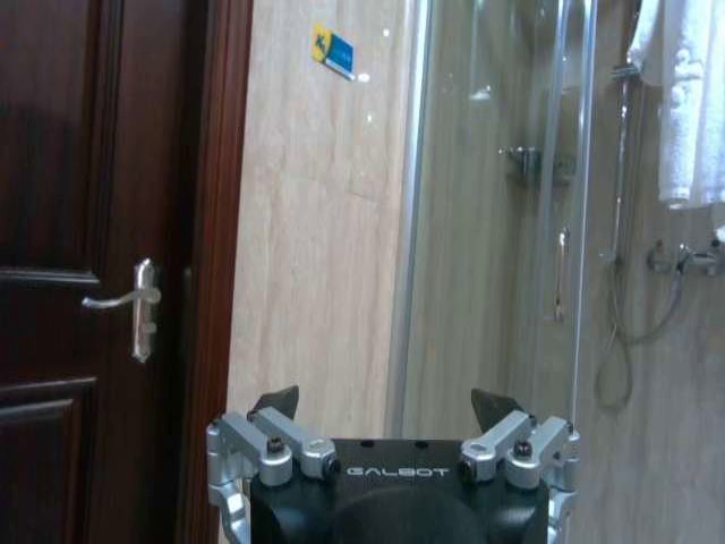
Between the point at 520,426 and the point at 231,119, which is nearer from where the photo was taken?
the point at 520,426

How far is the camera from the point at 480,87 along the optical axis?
954 millimetres

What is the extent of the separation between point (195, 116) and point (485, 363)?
749 mm

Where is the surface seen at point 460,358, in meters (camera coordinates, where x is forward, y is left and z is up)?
(0.936, -0.237, -0.156)

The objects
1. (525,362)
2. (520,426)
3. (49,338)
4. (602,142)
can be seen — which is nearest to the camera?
(520,426)

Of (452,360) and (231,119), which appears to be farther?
(452,360)

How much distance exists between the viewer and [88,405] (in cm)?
66.7

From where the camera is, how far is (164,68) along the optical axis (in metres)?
0.716

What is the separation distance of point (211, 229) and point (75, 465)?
39.6cm

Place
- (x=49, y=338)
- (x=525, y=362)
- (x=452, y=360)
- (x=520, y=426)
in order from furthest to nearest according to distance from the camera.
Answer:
(x=452, y=360), (x=525, y=362), (x=49, y=338), (x=520, y=426)

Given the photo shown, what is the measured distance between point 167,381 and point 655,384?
1561mm

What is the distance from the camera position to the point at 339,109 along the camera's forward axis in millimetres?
894

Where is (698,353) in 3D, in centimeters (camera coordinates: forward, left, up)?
(124.1, -111.9, -19.5)

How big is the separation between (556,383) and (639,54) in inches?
21.21

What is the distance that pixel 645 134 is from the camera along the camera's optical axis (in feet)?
4.504

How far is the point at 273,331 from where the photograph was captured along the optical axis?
2.619 ft

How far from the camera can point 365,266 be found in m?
0.976

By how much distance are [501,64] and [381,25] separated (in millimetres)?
319

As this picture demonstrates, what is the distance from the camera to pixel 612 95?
1.458 metres

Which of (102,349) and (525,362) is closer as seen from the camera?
(102,349)

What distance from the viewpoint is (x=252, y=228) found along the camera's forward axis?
751 millimetres

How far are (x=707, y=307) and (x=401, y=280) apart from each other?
1055 millimetres

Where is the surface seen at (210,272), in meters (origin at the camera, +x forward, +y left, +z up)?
(0.684, 0.290, 0.005)
